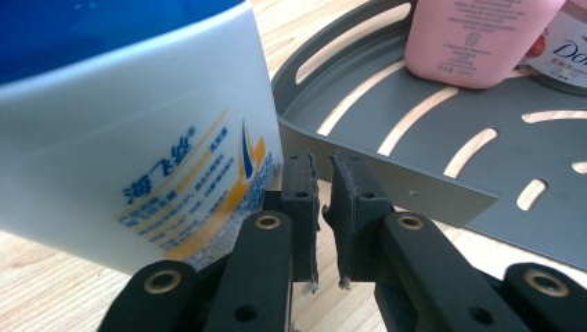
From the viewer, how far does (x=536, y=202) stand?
0.548 feet

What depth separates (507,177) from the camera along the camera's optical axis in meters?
0.18

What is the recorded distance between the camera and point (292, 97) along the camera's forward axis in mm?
205

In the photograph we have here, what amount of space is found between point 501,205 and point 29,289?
0.852ft

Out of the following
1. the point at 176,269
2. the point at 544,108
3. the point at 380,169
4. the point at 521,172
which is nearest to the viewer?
the point at 176,269

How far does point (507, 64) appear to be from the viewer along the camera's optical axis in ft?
0.60

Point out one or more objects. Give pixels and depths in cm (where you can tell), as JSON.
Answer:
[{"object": "pink bottle", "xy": [478, 42], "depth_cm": 17.5}, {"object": "white shampoo bottle", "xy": [130, 130]}]

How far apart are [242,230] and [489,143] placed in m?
0.18

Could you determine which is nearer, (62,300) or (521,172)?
(62,300)

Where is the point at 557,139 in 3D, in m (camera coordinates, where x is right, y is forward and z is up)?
(0.165, 0.187, 0.017)

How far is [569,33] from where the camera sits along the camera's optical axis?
0.590ft

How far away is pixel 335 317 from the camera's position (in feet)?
0.47

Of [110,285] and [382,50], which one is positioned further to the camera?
[382,50]

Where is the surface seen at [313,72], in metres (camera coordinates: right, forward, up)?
(0.014, 0.216, 0.067)

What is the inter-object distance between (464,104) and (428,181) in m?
0.10

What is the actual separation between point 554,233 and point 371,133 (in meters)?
0.11

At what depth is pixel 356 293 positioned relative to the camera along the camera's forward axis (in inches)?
5.86

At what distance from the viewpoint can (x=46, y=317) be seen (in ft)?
0.49
